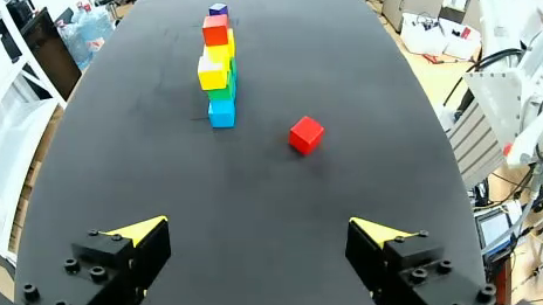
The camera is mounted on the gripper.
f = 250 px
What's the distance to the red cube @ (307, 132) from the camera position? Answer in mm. The depth is 293 millimeters.
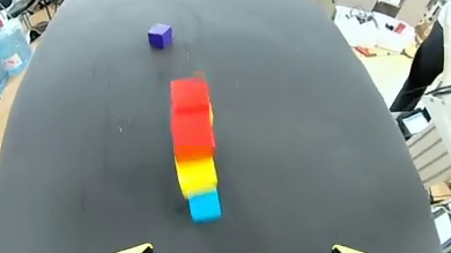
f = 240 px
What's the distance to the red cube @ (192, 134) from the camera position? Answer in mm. The depth is 176 millimeters.
